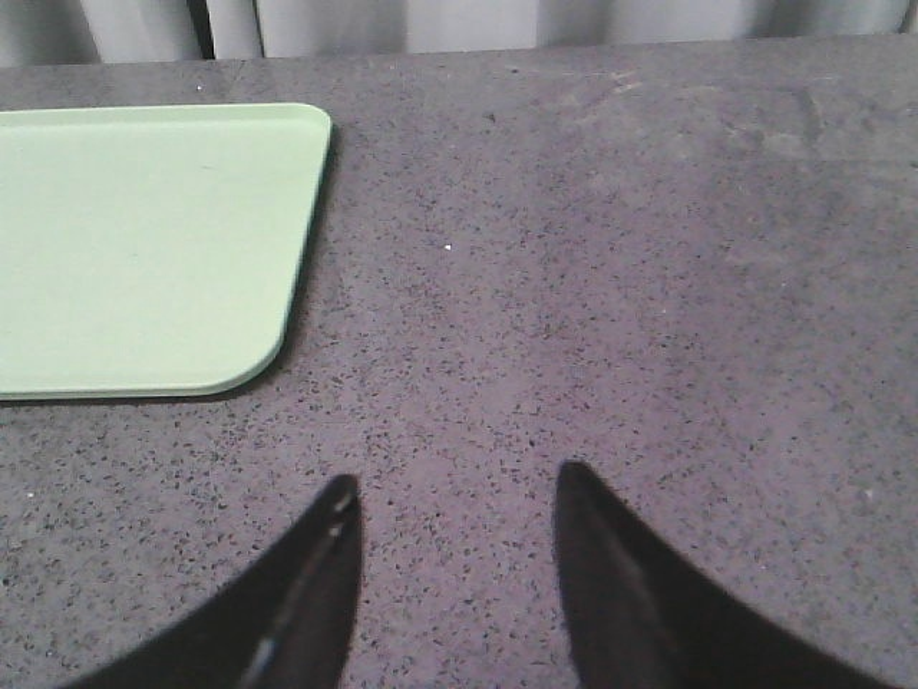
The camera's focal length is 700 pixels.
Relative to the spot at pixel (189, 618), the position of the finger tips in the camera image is higher.
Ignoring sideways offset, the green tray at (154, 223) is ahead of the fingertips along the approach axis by 13 in.
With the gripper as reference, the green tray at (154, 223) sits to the left.
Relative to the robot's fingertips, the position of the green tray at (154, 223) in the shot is higher.
